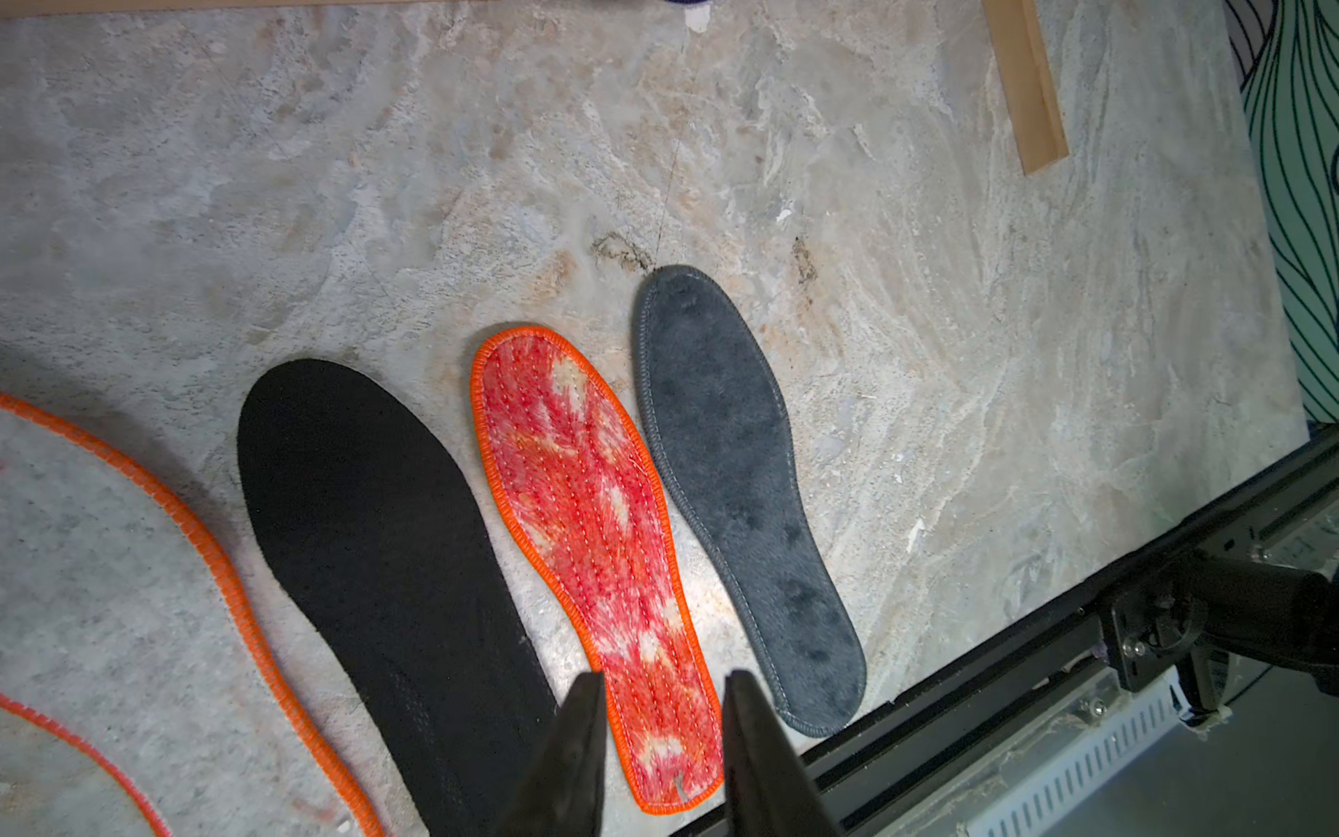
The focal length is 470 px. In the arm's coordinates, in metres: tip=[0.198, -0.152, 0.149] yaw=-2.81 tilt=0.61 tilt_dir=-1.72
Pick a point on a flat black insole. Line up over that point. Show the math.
Flat black insole: at (378, 542)
Going straight down, the gripper lands at: (572, 558)
Error right in the picture ≈ -0.083 m
Error up in the picture ≈ 0.011 m
Picture right, in the arm's axes = (cos(yaw), sin(yaw)) = (cos(-2.81), sin(-2.81)) = (-0.946, -0.326)
Picture up, in the arm's axes = (-sin(yaw), cos(yaw)) = (0.326, -0.946)
Move = error right × picture right + error up × picture up = -0.083 × (-0.946, -0.326) + 0.011 × (0.326, -0.946) = (0.082, 0.017) m
Target = tip + move = (0.198, -0.152) + (0.082, 0.017) = (0.280, -0.135) m
Distance to move = √(0.082² + 0.017²) = 0.084 m
Lined up before moving (within 0.02 m)? 0.084 ≥ 0.02, so no
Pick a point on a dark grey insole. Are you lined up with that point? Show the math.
Dark grey insole: at (730, 472)
Going straight down, the gripper lands at: (572, 558)
Error right in the picture ≈ 0.085 m
Error up in the picture ≈ 0.037 m
Picture right, in the arm's axes = (cos(yaw), sin(yaw)) = (cos(-2.81), sin(-2.81)) = (-0.946, -0.326)
Picture up, in the arm's axes = (-sin(yaw), cos(yaw)) = (0.326, -0.946)
Move = error right × picture right + error up × picture up = 0.085 × (-0.946, -0.326) + 0.037 × (0.326, -0.946) = (-0.068, -0.063) m
Target = tip + move = (0.198, -0.152) + (-0.068, -0.063) = (0.130, -0.215) m
Distance to move = √((-0.068)² + (-0.063)²) = 0.093 m
Lined up (within 0.02 m)? 0.093 ≥ 0.02, so no
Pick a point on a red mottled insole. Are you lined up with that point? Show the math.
Red mottled insole: at (594, 521)
Going straight down, the gripper lands at: (572, 558)
Error right in the picture ≈ 0.011 m
Error up in the picture ≈ 0.015 m
Picture right, in the arm's axes = (cos(yaw), sin(yaw)) = (cos(-2.81), sin(-2.81)) = (-0.946, -0.326)
Picture up, in the arm's axes = (-sin(yaw), cos(yaw)) = (0.326, -0.946)
Move = error right × picture right + error up × picture up = 0.011 × (-0.946, -0.326) + 0.015 × (0.326, -0.946) = (-0.006, -0.018) m
Target = tip + move = (0.198, -0.152) + (-0.006, -0.018) = (0.192, -0.170) m
Distance to move = √((-0.006)² + (-0.018)²) = 0.019 m
Lined up (within 0.02 m)? 0.019 < 0.02, so yes
